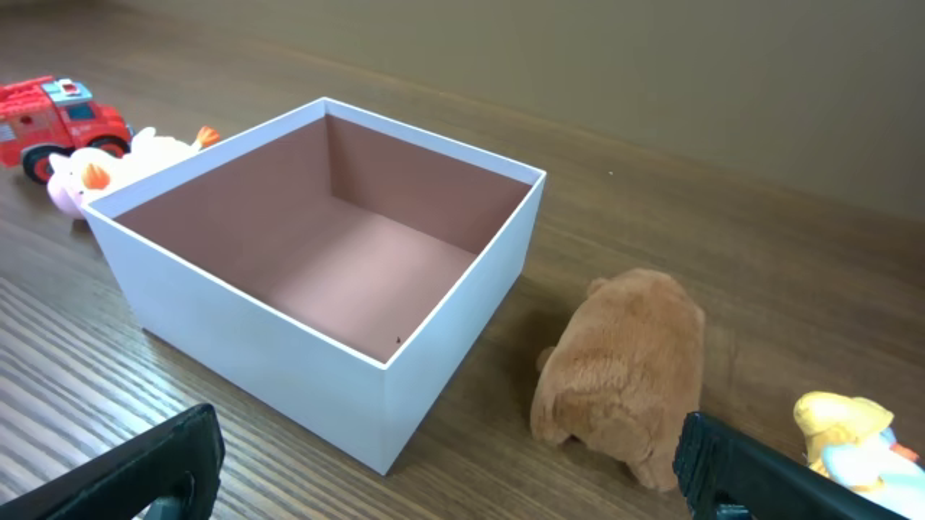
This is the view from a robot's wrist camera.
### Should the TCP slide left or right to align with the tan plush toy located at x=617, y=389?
right

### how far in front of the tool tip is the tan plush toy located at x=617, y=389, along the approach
Approximately 105 millimeters.

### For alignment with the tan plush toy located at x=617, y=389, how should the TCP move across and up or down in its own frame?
75 millimeters to the right; 78 millimeters down.

